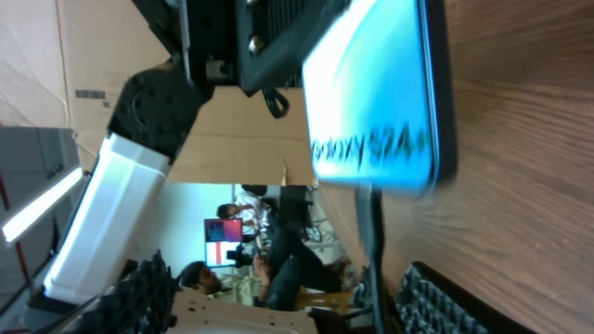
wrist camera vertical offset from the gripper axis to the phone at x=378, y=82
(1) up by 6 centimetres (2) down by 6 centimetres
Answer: 1
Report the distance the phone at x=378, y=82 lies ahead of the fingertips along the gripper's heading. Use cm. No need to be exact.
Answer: 2 centimetres
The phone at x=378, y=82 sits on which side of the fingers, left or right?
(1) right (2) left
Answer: 1
